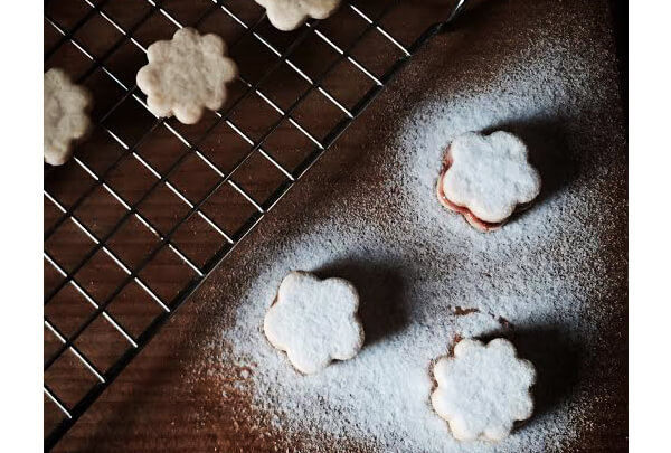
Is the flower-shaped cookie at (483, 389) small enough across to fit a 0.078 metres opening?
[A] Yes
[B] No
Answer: A
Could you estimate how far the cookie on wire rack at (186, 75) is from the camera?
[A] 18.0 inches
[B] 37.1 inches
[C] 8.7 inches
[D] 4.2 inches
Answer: A
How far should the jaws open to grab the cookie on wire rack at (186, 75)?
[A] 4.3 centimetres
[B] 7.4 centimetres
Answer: A
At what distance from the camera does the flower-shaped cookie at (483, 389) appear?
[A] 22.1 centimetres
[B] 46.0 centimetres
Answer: B
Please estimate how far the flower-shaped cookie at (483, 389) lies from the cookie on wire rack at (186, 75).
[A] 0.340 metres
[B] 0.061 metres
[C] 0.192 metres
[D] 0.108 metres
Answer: C
